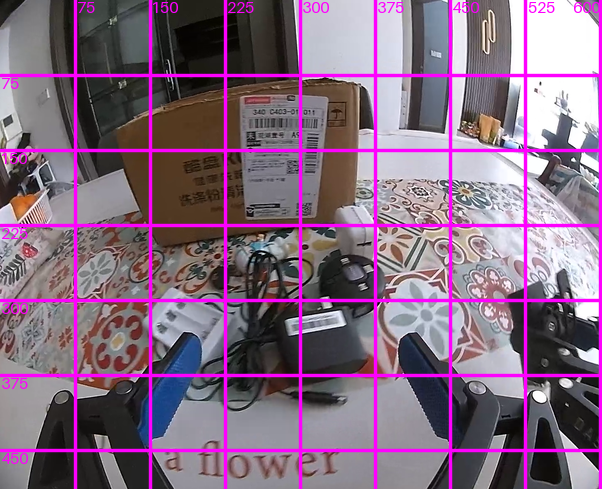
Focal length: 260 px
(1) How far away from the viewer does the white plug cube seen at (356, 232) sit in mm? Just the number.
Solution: 208
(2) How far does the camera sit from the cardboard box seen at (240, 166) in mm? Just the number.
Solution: 222
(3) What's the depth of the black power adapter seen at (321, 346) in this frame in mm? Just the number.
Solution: 146
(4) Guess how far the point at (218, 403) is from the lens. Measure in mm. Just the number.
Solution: 143
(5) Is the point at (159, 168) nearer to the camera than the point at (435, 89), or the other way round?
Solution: point at (159, 168)
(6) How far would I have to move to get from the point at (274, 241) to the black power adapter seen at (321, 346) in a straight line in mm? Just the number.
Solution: 128
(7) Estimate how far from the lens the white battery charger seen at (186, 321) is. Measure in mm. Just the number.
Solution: 189
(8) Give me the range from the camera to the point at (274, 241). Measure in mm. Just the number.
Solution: 249
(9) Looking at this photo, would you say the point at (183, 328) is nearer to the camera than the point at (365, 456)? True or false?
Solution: false
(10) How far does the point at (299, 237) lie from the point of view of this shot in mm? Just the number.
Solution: 274
